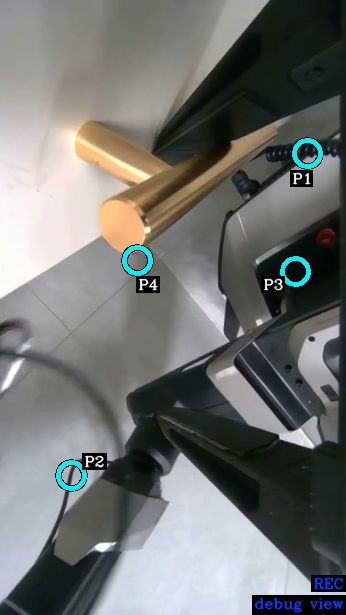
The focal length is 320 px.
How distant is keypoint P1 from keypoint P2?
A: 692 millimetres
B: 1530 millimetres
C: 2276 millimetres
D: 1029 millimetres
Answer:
A
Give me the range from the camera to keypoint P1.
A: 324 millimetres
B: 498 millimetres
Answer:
B
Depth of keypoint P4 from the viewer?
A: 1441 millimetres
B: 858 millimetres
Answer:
B
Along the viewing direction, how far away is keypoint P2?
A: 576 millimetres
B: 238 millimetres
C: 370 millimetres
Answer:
A
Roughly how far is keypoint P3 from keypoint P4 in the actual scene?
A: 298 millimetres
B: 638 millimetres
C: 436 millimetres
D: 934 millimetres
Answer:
C
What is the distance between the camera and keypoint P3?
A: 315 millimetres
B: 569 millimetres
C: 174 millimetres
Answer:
B
